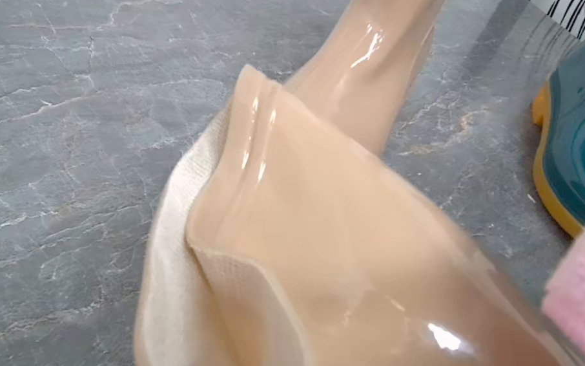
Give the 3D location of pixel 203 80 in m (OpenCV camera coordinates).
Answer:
(-0.072, -0.075, 0.351)

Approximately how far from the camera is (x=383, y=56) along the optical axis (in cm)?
29.2

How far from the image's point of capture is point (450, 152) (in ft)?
1.273

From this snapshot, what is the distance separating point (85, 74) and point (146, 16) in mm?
103

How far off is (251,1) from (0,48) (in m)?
0.251

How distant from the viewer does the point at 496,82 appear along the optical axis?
20.06 inches

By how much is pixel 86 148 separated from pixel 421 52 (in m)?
0.252

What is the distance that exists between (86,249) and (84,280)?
0.018 m

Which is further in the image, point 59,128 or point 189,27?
point 189,27

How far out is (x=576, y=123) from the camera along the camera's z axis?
39.6 centimetres

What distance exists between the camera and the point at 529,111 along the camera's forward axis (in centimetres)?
48.3

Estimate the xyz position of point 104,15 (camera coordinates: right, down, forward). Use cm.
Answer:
(-16.3, -13.2, 37.2)

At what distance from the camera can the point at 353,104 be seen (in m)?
0.286

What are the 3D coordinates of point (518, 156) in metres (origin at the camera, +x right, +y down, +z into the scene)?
(0.198, -0.019, 0.417)

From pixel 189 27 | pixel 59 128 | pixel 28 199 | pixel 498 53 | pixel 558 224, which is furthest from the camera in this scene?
pixel 498 53

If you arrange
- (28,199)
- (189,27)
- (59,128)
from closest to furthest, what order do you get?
(28,199), (59,128), (189,27)

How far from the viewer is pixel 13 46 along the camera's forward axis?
0.308 m

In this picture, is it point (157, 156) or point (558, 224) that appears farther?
point (558, 224)

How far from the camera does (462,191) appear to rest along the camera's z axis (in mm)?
355

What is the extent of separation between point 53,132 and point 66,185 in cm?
4.4

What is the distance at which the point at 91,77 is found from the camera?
1.018 ft

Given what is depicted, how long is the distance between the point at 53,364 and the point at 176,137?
0.162 m
